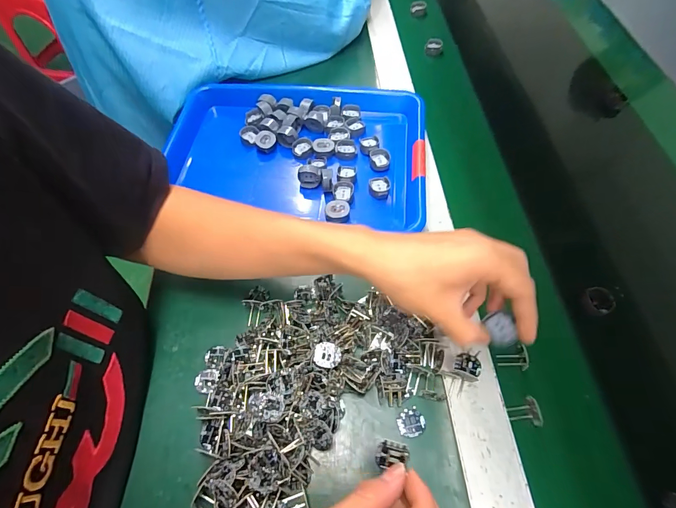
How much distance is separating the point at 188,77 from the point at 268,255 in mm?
388

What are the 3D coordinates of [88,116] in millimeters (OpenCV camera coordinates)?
(-181, -99, 262)

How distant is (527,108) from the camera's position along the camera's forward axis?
177.8cm

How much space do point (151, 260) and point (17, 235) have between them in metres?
0.13

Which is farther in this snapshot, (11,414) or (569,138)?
(569,138)

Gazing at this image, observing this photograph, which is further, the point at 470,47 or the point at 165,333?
the point at 470,47

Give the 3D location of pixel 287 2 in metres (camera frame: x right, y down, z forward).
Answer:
(-0.071, -0.349, 0.521)

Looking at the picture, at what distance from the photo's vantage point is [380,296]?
35.8 centimetres

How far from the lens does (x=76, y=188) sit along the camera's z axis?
24.2 centimetres

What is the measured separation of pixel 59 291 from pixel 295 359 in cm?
19.1

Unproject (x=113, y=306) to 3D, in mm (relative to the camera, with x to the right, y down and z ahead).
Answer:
(-175, 42, 275)

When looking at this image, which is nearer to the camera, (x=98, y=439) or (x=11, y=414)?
(x=11, y=414)

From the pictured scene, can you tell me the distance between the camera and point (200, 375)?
332mm

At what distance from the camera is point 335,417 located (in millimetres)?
300

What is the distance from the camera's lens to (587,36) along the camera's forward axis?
3.040 ft

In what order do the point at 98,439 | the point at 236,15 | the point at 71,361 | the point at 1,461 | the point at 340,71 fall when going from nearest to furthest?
the point at 1,461, the point at 71,361, the point at 98,439, the point at 236,15, the point at 340,71

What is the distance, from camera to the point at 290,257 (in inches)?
11.68

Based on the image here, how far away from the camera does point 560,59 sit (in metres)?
1.53

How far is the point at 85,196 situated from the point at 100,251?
0.04m

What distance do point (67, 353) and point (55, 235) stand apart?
0.08 m

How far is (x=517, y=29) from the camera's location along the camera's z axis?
1.55 meters

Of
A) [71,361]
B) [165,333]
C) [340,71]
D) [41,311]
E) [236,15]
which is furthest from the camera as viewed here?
[340,71]
